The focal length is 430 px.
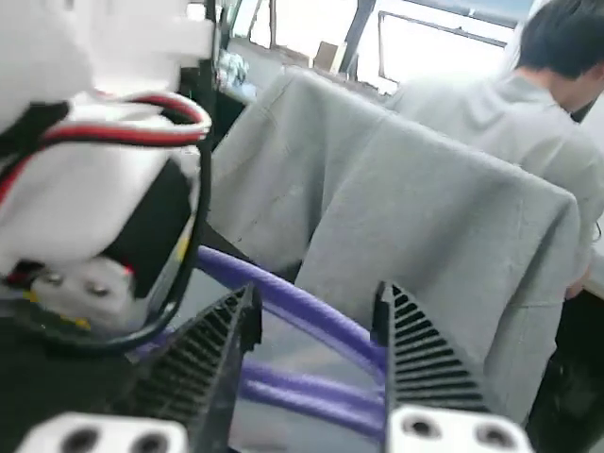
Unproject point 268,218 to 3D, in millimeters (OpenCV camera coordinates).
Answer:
(-42, -3, 631)

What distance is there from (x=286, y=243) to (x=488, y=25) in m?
1.837

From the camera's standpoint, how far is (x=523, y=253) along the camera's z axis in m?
0.495

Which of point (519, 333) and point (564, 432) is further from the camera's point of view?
point (564, 432)

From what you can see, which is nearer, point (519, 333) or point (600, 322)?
point (519, 333)

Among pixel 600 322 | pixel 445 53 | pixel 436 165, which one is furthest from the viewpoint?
pixel 445 53

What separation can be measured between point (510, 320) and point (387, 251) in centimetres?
17.1

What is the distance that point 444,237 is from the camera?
1.739 feet

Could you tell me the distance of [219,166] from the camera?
645mm

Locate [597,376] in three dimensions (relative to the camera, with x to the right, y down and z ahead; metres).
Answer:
(0.848, 0.438, 1.202)

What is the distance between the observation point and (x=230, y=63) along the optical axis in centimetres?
194.0

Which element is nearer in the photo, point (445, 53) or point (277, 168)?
point (277, 168)

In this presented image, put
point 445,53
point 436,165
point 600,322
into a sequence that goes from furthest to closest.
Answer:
1. point 445,53
2. point 600,322
3. point 436,165

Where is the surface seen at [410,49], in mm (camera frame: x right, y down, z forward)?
(553, -837, 2103)

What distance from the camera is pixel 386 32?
84.32 inches

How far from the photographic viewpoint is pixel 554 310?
0.516 m

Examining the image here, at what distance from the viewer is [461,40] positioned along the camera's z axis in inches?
78.46

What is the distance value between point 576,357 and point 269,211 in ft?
3.580

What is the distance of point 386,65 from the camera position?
215.9 cm

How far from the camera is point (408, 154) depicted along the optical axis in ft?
1.739

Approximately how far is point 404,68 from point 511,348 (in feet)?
6.075

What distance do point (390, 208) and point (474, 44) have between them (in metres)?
1.776

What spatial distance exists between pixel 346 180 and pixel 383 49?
5.947 feet
